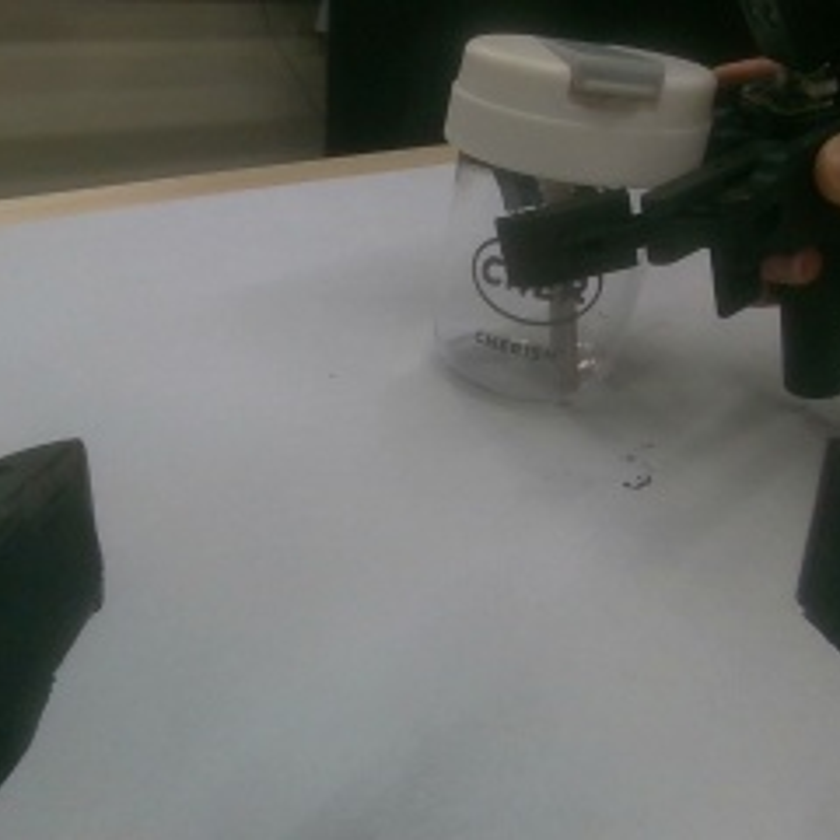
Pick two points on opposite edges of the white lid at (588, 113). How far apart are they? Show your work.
Real span ≈ 7.6 cm
Edges: (452, 98), (710, 128)
Apparent span = sqrt((710 - 452)^2 + (128 - 98)^2) = 260 px
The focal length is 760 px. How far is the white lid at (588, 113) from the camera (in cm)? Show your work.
Depth = focal length * real span / apparent span = 760 * 7.6 / 260 = 22.2 cm
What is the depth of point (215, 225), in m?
0.404
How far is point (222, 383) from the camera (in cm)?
27.5
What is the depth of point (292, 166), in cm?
58.2
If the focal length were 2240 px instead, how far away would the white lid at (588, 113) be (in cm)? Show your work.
Depth = focal length * real span / apparent span = 2240 * 7.6 / 260 = 65.5 cm
